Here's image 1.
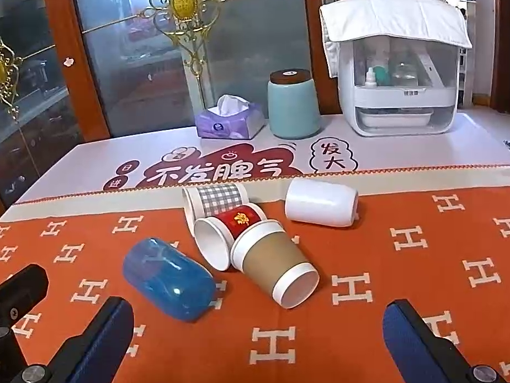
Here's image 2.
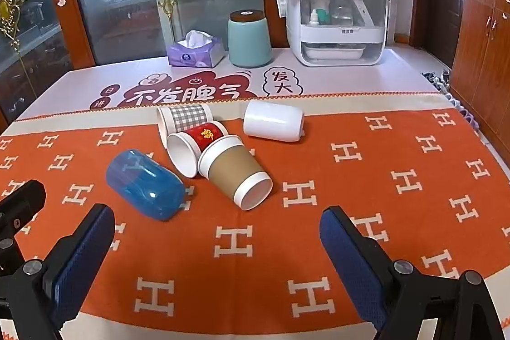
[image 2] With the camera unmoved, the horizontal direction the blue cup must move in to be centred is right.
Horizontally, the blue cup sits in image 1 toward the left.
